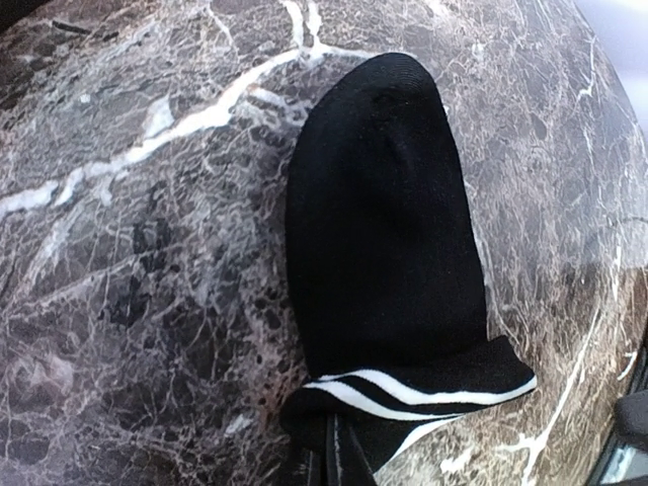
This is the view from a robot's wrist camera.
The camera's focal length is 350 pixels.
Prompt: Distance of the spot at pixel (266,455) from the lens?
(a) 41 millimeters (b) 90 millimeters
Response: b

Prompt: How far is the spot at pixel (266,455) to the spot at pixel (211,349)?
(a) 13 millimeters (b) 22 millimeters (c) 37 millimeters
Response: c

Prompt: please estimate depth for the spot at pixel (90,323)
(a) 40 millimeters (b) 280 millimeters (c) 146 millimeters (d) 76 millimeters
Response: d

